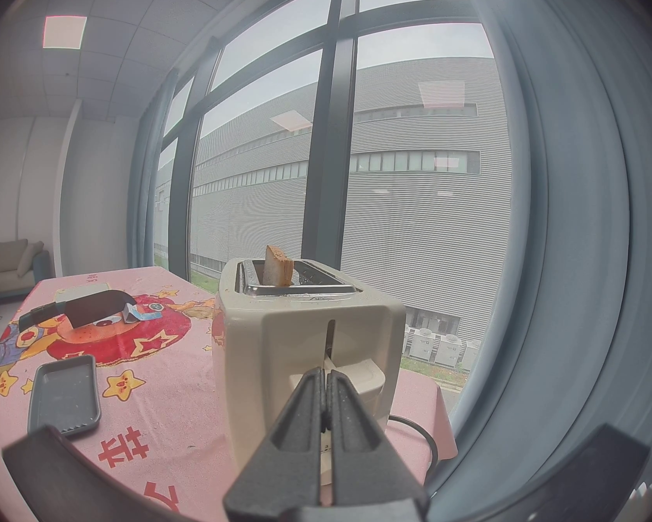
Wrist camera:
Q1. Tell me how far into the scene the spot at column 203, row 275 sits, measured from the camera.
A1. 138.6 cm.

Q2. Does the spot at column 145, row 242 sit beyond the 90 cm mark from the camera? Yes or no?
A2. Yes.

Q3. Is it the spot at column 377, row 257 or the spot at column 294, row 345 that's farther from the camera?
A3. The spot at column 377, row 257.

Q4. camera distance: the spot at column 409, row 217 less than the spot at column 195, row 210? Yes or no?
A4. Yes.

